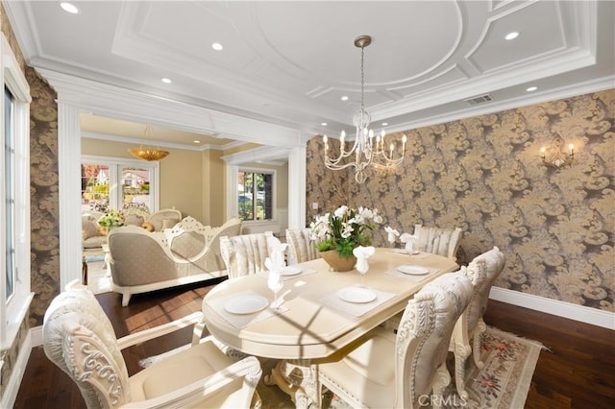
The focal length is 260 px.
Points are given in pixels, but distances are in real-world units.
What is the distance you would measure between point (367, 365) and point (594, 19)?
2836 millimetres

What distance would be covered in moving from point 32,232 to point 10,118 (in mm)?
999

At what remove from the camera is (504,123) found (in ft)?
10.8

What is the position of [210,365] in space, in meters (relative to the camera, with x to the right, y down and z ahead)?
(-0.50, 0.83, 1.36)

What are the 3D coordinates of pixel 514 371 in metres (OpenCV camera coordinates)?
(1.56, 1.25, 1.99)

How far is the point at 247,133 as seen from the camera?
3.80 metres

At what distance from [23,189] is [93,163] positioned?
15.4 ft

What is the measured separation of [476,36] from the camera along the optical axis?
2184 mm

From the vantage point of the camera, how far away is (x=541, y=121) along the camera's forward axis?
9.99 feet

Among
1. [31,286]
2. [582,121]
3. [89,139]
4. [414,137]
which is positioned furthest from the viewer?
[89,139]

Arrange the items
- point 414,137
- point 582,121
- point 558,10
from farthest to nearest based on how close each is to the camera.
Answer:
point 414,137 > point 582,121 > point 558,10

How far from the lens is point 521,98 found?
3.11 meters

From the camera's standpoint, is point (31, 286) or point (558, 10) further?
point (31, 286)

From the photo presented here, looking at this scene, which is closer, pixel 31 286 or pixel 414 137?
pixel 31 286

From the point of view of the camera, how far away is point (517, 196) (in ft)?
10.6

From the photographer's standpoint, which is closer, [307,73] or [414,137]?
[307,73]

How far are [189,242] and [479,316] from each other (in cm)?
327

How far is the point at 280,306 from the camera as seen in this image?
4.63 feet

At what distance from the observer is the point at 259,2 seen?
1.82m

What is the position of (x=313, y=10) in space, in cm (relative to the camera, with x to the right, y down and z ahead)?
(5, -140, 191)

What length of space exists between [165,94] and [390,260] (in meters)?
3.01

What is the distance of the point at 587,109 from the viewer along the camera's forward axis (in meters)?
2.78

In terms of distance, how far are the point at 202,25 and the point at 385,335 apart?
8.44 feet
